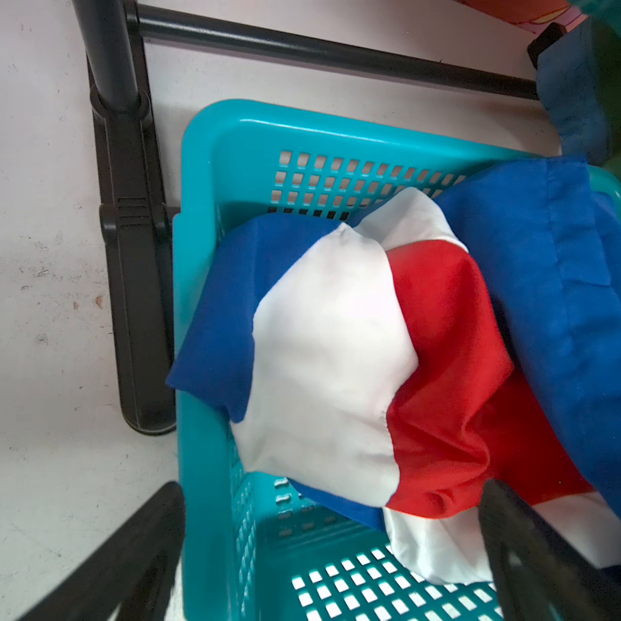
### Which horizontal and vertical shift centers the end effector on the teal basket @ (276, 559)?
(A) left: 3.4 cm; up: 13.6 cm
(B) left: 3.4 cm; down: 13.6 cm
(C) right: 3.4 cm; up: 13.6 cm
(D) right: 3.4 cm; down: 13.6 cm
B

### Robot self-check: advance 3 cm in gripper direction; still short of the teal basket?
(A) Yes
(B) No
A

